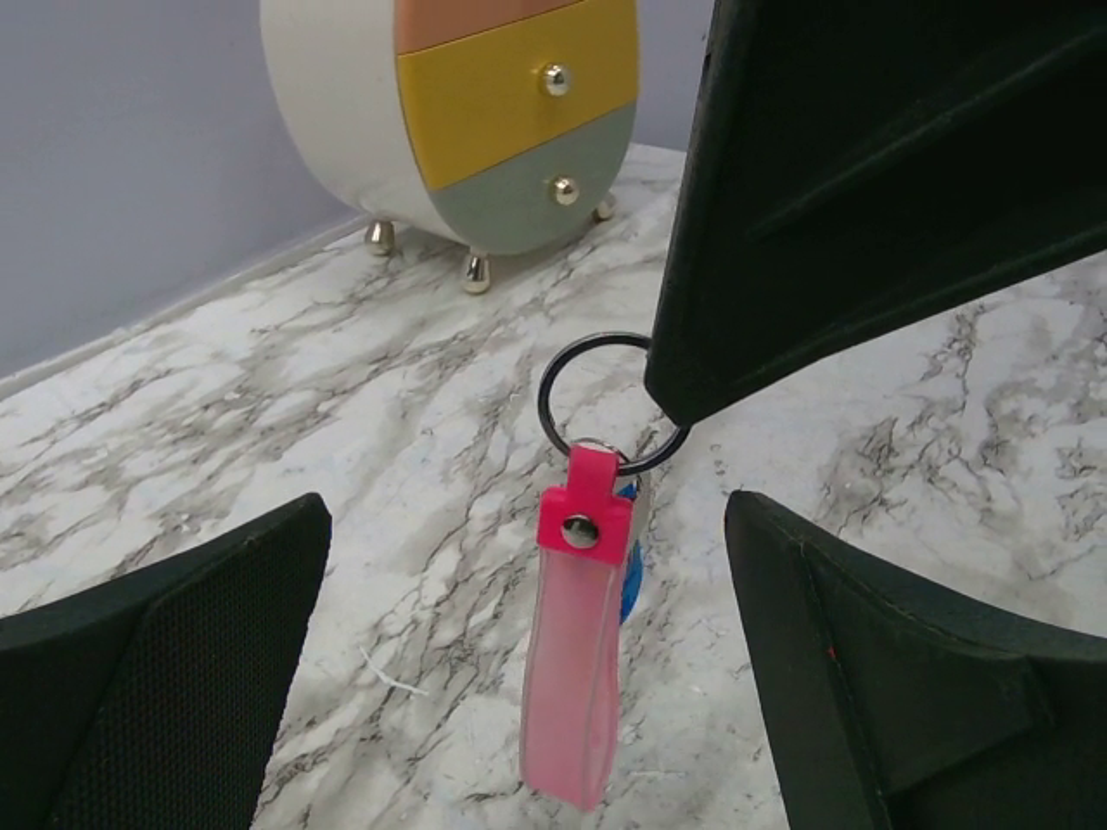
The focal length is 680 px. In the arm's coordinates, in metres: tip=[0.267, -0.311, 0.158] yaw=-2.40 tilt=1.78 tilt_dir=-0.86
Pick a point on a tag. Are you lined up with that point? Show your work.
Tag: at (571, 687)
Where the gripper would land if lowered straight down: (580, 799)
Offset right in the image ≈ 0.005 m
Offset up in the image ≈ -0.017 m, after correcting for the viewing angle (in raw pixels, the point is above the landing spot)
Image right, in the arm's axes = (cos(yaw), sin(yaw)) = (cos(-2.40), sin(-2.40)) = (-0.737, -0.675)
Image up, in the arm's axes = (-sin(yaw), cos(yaw)) = (0.675, -0.737)
Move = offset right × image right + offset up × image up = 0.005 × (-0.737, -0.675) + (-0.017) × (0.675, -0.737) = (-0.015, 0.009) m
New position = tip + move = (0.267, -0.311) + (-0.015, 0.009) = (0.252, -0.302) m
Distance to move = √((-0.015)² + 0.009²) = 0.017 m
Lined up (within 0.02 m)? 0.017 < 0.02, so yes
